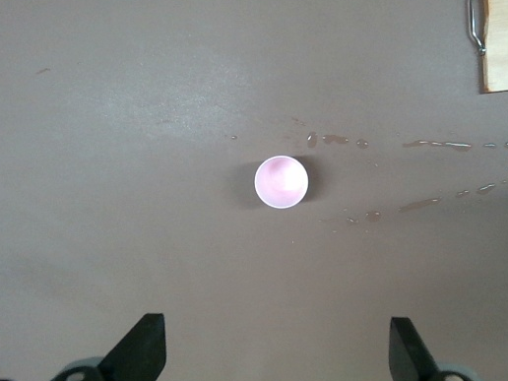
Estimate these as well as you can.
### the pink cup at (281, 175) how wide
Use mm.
81 millimeters.

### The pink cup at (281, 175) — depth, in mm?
625 millimeters.

